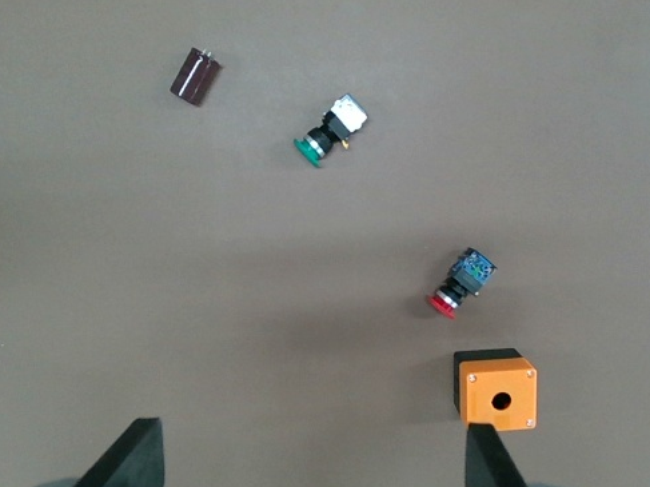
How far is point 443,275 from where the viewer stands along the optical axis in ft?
1.942

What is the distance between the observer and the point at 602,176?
56.9cm

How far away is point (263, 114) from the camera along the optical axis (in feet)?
1.850

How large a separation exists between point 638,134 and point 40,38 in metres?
0.658

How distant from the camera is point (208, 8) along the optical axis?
54.6cm

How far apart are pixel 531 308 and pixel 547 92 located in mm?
247

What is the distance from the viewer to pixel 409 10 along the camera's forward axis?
543 millimetres

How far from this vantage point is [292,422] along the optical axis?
626mm

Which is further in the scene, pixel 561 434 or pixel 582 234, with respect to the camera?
pixel 561 434

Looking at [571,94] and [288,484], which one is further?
[288,484]

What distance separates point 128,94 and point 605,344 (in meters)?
0.618

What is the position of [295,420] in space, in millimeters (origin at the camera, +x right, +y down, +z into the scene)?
(-35, 214, 625)

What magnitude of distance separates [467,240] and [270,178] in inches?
9.23

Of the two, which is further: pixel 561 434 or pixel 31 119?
pixel 561 434

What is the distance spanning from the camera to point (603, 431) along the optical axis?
2.042 feet

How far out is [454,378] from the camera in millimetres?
612

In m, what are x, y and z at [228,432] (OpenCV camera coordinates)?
(-0.115, 0.229, 0.629)

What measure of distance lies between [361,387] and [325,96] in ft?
1.113

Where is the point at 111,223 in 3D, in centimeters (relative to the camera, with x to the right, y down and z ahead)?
(-23.7, -2.2, 58.7)

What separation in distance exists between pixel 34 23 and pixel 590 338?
0.713 m

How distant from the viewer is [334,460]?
0.634 m
